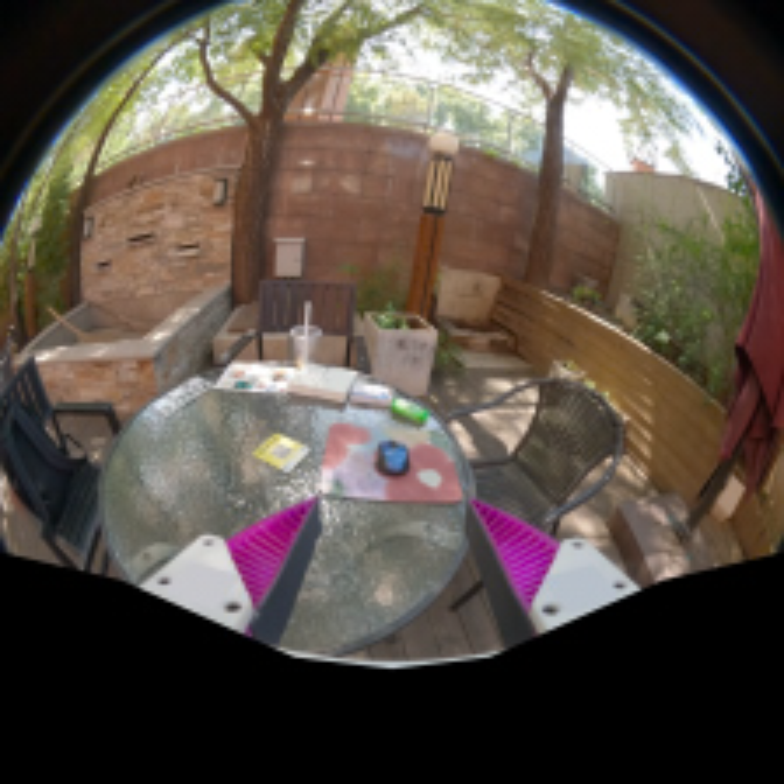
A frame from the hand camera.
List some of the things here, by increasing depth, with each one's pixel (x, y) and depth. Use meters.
- blue black round object: [393, 456], 0.545 m
- yellow card: [285, 453], 0.559 m
- red patterned placemat: [348, 453], 0.587 m
- green packet: [404, 407], 0.726 m
- open book: [313, 383], 0.748 m
- open book: [264, 376], 0.793 m
- clear plastic cup: [302, 344], 0.809 m
- black patio chair: [572, 428], 0.956 m
- black patio chair: [281, 302], 1.349 m
- wooden lamp post: [442, 148], 1.783 m
- white planter pot: [404, 358], 2.088 m

